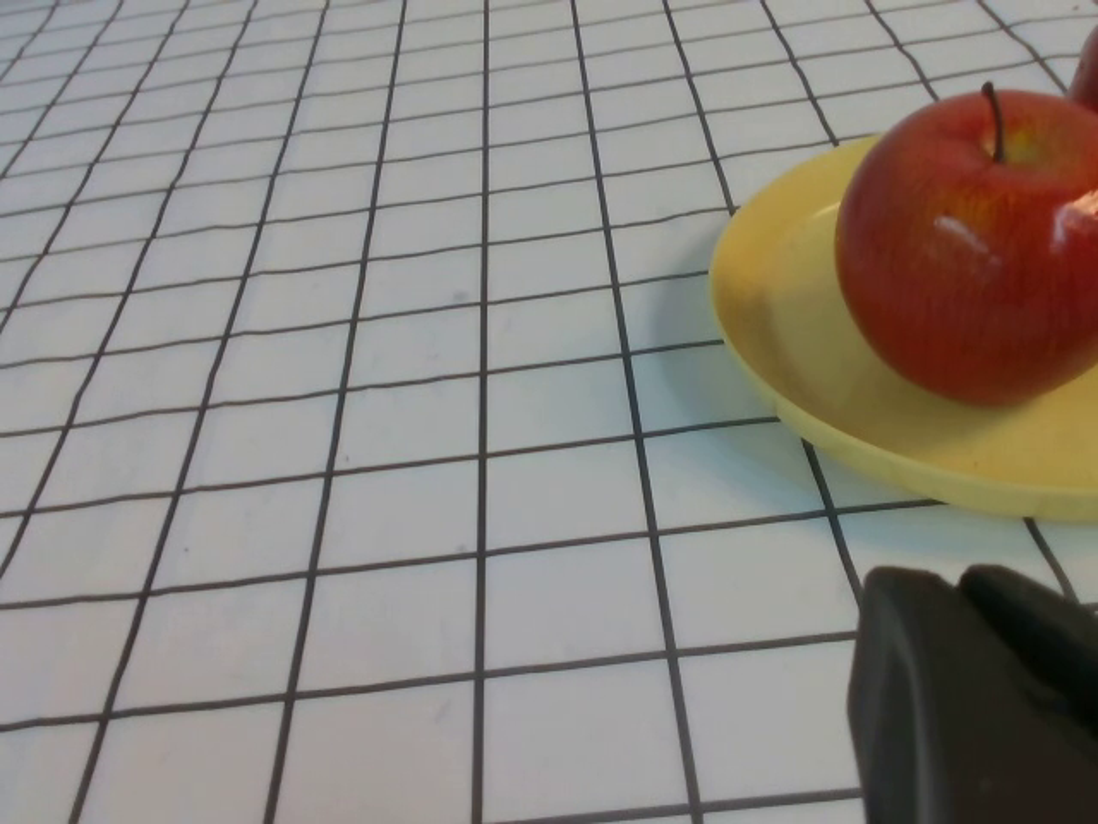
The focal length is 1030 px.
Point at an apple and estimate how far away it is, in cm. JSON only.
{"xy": [978, 242], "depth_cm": 25.3}
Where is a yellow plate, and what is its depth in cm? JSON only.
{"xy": [808, 344], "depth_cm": 33.5}
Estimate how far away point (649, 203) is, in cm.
41.5
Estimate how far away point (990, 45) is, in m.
0.465
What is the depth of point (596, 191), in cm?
42.9
